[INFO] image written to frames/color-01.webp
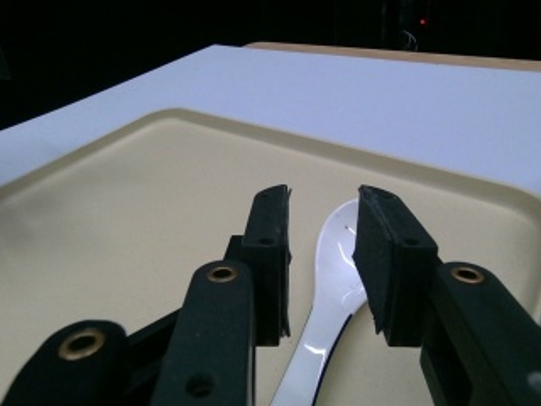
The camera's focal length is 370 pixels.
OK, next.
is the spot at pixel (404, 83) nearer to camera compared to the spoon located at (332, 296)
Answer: no
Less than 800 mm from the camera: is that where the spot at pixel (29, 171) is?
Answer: yes
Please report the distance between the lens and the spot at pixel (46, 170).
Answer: ~344 mm
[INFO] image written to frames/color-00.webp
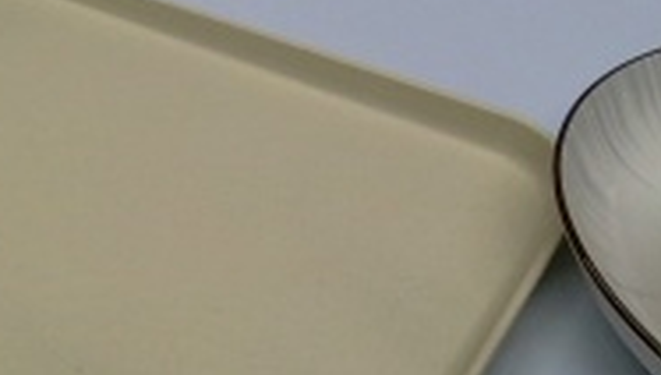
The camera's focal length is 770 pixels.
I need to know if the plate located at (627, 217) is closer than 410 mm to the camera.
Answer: yes
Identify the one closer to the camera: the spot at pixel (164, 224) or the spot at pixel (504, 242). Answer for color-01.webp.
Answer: the spot at pixel (504, 242)
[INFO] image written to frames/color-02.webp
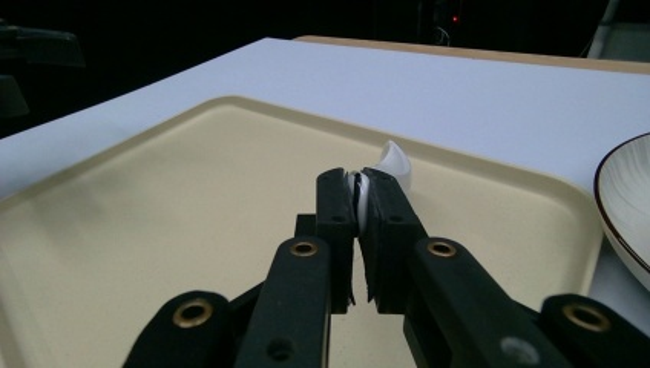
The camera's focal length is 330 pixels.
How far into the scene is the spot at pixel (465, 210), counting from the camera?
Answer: ~209 mm
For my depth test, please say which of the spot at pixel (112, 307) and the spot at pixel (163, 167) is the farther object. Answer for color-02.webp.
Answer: the spot at pixel (163, 167)
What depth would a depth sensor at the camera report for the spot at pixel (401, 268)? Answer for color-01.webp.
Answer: ~72 mm
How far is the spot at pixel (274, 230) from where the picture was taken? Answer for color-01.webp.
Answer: ~83 mm
